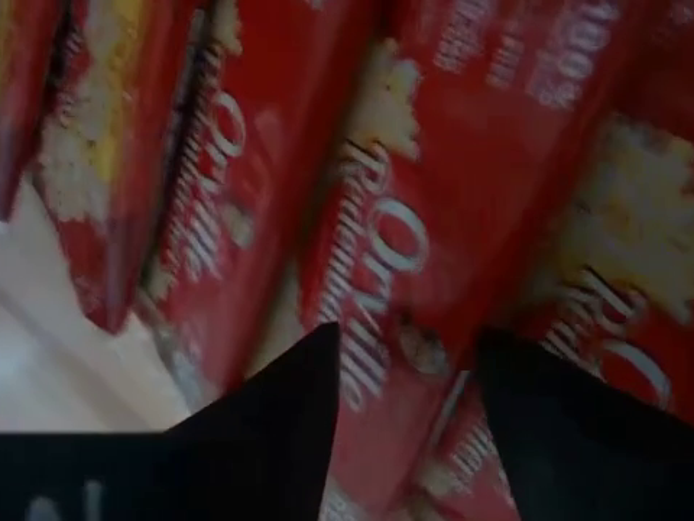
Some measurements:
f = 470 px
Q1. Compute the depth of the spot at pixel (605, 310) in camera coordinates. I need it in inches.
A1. It's about 3.6in away.

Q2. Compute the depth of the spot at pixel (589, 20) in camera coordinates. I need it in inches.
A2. It's about 2.7in away.

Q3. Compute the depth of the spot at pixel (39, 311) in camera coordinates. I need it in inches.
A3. It's about 10.3in away.

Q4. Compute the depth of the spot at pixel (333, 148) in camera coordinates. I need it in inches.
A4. It's about 4.2in away.

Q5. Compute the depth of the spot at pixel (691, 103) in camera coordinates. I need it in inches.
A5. It's about 3.0in away.

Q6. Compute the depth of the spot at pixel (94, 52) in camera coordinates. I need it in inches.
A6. It's about 5.8in away.

